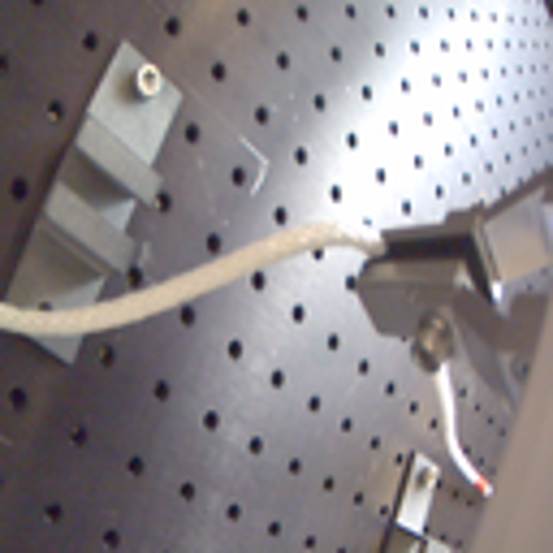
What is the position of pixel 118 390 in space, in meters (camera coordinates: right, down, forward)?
(-0.060, 0.031, 0.159)

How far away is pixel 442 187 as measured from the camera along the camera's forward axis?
0.893 ft

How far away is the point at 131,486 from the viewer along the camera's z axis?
6.36 inches

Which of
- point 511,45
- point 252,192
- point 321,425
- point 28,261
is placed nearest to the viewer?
point 28,261

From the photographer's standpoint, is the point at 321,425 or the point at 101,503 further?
the point at 321,425

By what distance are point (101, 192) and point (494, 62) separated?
306mm

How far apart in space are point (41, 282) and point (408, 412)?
203 mm

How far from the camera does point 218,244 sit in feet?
0.615

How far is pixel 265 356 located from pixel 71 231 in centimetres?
9.9

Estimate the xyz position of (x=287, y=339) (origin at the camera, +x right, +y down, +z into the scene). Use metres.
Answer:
(0.003, 0.020, 0.204)

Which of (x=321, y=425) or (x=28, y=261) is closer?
(x=28, y=261)

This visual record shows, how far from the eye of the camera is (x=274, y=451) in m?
0.200

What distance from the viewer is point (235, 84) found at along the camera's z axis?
0.609 feet

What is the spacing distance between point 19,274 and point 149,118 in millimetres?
64

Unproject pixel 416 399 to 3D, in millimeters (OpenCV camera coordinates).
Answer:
(81, 54, 260)

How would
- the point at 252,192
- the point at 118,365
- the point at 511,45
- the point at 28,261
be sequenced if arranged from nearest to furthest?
the point at 28,261 < the point at 118,365 < the point at 252,192 < the point at 511,45

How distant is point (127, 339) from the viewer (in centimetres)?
16.1

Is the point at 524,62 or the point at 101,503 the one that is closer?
the point at 101,503

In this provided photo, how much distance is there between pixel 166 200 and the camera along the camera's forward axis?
0.176 meters

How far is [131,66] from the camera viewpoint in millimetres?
156

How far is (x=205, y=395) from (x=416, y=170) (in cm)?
15.8

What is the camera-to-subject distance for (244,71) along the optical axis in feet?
0.617

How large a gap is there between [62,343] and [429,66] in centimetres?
24.0
